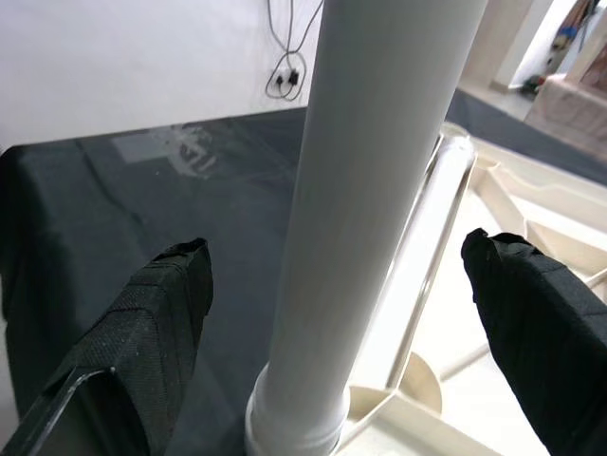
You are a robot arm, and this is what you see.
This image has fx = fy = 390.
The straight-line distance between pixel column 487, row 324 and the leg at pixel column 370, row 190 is 4.3 centimetres.
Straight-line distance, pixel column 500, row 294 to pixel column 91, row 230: 33.2 centimetres.
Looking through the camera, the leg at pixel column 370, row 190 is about 10.2 centimetres away.
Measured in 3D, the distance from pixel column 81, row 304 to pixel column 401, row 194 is 25.8 centimetres.
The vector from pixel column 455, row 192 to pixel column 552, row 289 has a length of 40.4 centimetres.
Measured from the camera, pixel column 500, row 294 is 8.6 centimetres away.
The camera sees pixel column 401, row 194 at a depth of 10.6 centimetres.
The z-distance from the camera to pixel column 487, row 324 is 9.1 centimetres.
